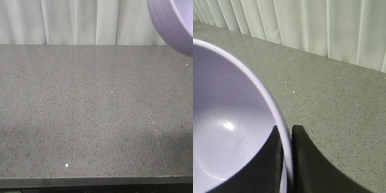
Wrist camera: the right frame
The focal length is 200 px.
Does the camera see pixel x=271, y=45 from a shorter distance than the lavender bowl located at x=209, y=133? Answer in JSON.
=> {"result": false}
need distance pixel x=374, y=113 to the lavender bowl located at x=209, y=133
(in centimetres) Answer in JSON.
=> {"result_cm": 55.5}
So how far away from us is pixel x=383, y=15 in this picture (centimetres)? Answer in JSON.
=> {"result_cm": 63.5}
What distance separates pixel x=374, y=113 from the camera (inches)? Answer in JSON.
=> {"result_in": 24.4}
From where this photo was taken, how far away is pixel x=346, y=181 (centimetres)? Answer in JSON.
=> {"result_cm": 6.7}
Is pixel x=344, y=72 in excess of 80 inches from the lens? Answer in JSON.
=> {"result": false}
